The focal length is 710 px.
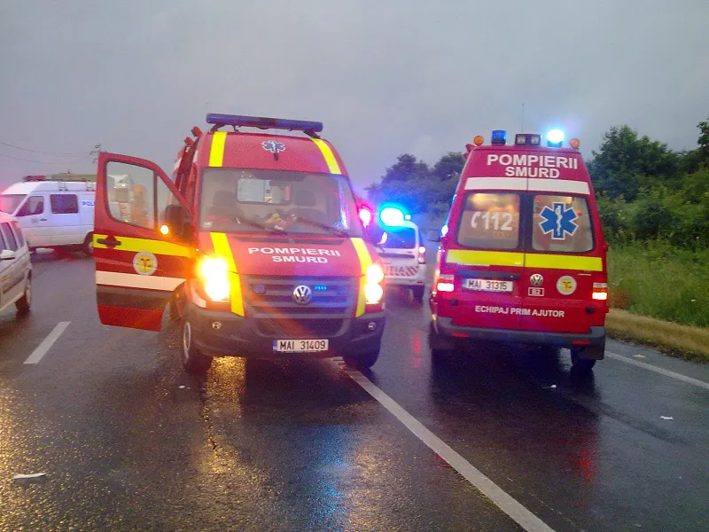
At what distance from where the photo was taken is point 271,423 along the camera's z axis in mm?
5785

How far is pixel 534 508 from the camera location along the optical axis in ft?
14.0

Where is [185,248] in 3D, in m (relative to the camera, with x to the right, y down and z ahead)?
(-1.78, -0.18, 7.50)

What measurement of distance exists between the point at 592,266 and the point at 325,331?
2.90 m

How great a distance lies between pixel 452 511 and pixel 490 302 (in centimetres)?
363

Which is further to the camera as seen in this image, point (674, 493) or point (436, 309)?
point (436, 309)

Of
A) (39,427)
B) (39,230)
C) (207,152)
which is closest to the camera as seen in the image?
(39,427)

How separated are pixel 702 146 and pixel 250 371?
26.5 m

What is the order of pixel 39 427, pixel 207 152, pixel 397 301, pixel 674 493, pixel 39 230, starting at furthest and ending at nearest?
pixel 39 230
pixel 397 301
pixel 207 152
pixel 39 427
pixel 674 493

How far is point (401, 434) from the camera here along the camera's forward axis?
5602mm

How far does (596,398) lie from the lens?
6898mm

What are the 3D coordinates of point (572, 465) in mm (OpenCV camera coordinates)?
(1539, 1414, 5047)

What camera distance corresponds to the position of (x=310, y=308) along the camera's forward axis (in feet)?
22.0

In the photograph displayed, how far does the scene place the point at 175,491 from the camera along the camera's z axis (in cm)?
438

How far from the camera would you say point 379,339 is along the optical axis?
7.19 m

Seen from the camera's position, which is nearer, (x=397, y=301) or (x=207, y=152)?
(x=207, y=152)

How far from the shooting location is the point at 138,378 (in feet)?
23.7

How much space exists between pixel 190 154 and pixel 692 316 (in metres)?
8.14

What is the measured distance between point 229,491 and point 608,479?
2514 millimetres

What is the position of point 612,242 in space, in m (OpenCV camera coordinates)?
(7.53, -0.68, 20.78)

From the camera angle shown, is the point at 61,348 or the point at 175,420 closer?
the point at 175,420

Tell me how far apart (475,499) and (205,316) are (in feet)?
10.7

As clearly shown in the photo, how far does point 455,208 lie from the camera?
778 cm
